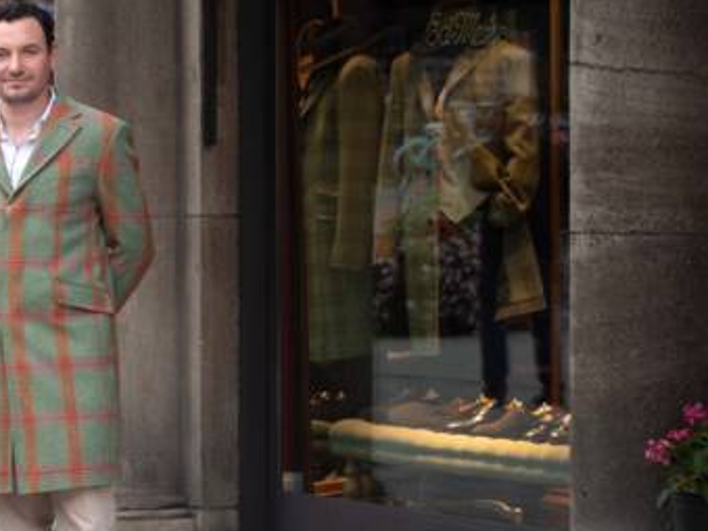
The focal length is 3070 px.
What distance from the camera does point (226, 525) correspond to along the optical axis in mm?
11151

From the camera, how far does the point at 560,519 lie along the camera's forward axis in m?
10.2

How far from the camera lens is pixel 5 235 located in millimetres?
7779

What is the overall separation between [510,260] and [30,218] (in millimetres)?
3055

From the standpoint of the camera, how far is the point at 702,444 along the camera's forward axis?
8498 mm

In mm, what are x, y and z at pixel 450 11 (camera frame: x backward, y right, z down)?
(-10635, 332, -878)

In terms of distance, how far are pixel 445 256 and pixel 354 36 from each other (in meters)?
0.91

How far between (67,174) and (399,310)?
3329 mm

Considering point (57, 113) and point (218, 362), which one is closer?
point (57, 113)

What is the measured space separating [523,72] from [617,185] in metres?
1.69

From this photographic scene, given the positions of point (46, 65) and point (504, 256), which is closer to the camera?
point (46, 65)

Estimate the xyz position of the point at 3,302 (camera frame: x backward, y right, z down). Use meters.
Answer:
(-7.77, -0.89, 0.09)

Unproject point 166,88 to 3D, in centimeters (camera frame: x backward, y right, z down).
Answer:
(-1111, -68, -64)

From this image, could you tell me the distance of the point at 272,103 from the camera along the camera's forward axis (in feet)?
37.0

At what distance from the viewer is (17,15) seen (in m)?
7.76

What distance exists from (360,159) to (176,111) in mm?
694

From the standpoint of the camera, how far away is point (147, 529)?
11.0 m

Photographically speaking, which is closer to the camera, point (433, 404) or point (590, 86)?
point (590, 86)

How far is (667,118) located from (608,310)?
0.57 meters

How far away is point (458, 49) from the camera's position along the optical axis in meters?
10.6

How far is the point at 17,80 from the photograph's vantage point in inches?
306
